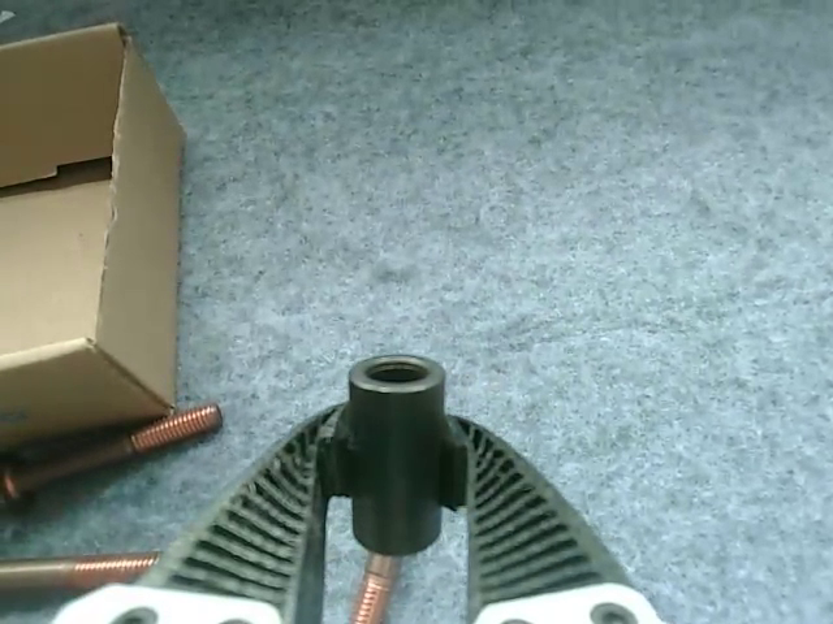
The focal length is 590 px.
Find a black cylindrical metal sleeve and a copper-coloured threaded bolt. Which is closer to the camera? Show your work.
Black cylindrical metal sleeve: at (395, 412), depth: about 10.8 cm
Copper-coloured threaded bolt: at (82, 572), depth: about 17.2 cm
Depths: 10.8 < 17.2
Closer: black cylindrical metal sleeve
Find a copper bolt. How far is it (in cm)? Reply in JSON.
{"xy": [21, 480], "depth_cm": 18.6}
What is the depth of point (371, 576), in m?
0.167
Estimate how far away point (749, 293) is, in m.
0.215
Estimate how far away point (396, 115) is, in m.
0.277
